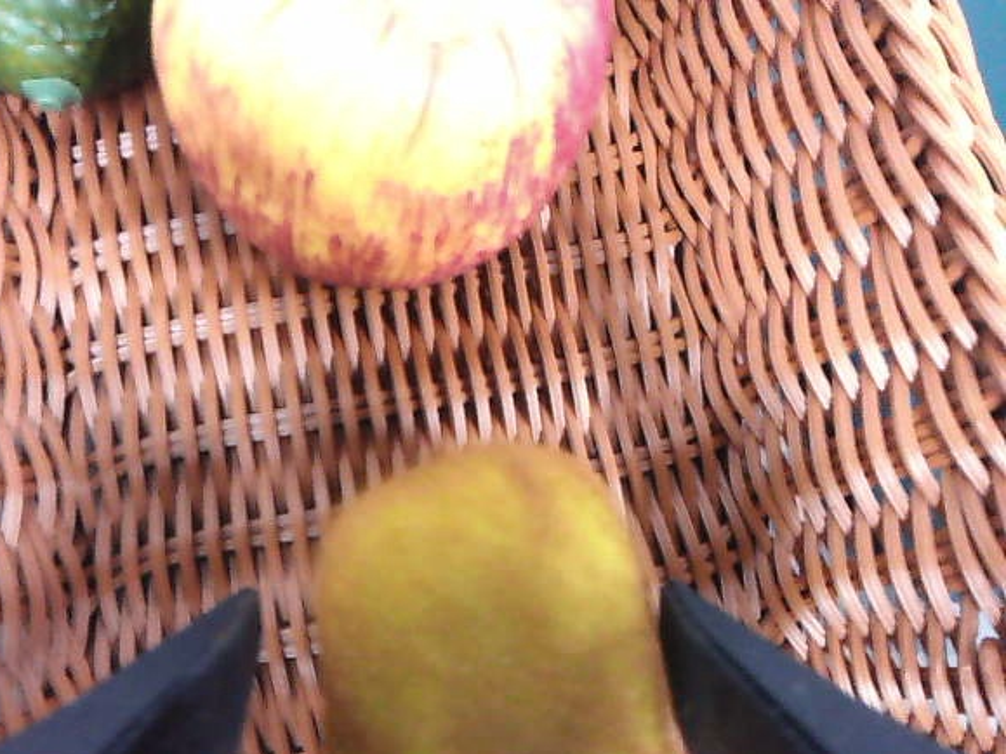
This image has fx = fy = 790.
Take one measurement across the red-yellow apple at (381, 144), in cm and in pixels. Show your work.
Real size ≈ 6.1 cm
Edges: (181, 144), (581, 144)
Size in pixels = 581 − 181 = 400 px
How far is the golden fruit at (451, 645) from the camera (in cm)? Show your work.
Real size ≈ 4.8 cm
Edges: (322, 656), (657, 630)
Size in pixels = √((657 − 322)² + (656 − 630)²) = 336 px
Depth = focal length × real size / size in pixels = 790 × 4.8 / 336 = 11.3 cm
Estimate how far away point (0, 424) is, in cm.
14.2
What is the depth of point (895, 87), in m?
0.127
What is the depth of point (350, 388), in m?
0.160
